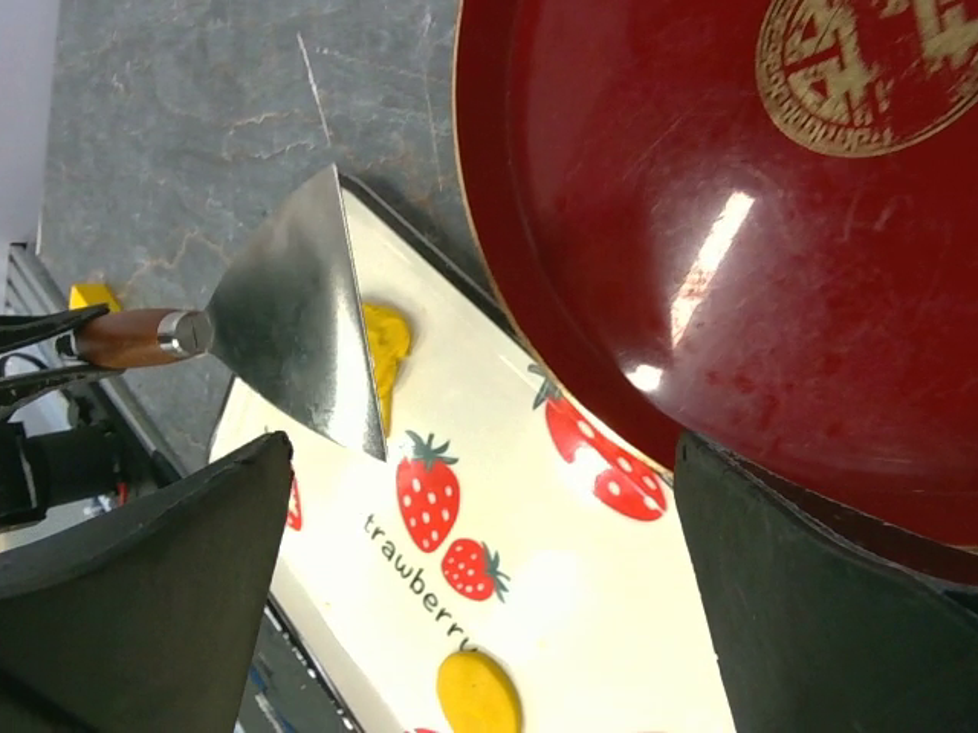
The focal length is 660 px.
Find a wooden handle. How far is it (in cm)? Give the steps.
Position in the image: (127, 339)
Edge pixels: (137, 310), (143, 365)
Size in the image = sqrt((143 - 137)^2 + (365 - 310)^2) = 55 px
True size: about 2.3 cm
Depth = focal length * true size / size in the image = 660 * 2.3 / 55 = 27.6 cm
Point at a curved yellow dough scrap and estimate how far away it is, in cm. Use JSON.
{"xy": [474, 686], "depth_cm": 33.1}
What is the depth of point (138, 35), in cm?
48.8
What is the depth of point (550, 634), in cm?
30.3
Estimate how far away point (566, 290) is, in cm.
27.5
